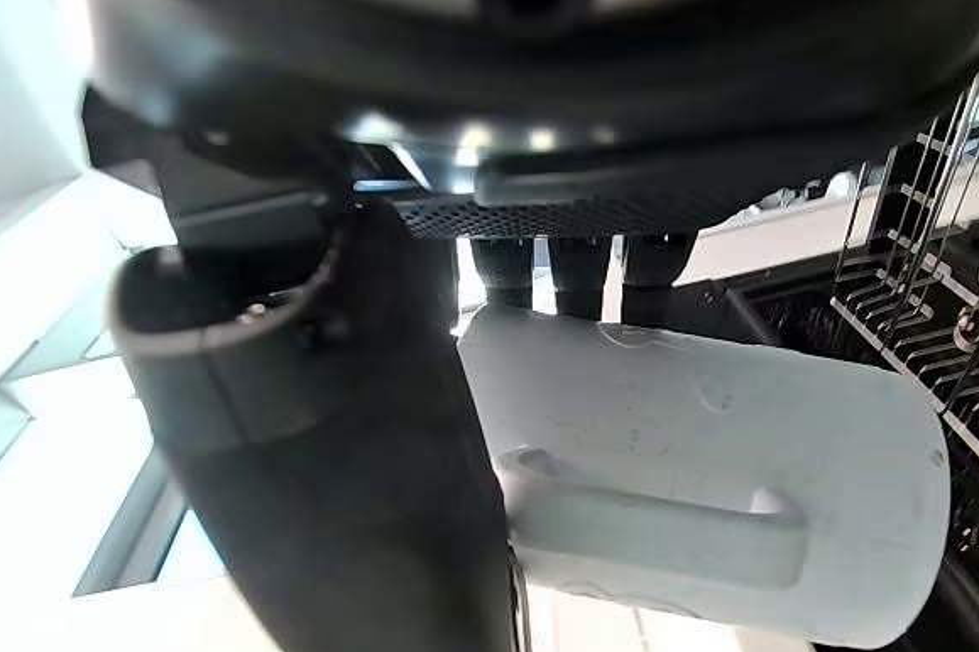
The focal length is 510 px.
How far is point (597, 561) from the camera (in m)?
0.086
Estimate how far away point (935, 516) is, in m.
0.086
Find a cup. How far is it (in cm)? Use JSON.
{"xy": [719, 478], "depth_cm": 8.9}
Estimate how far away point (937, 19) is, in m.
0.042
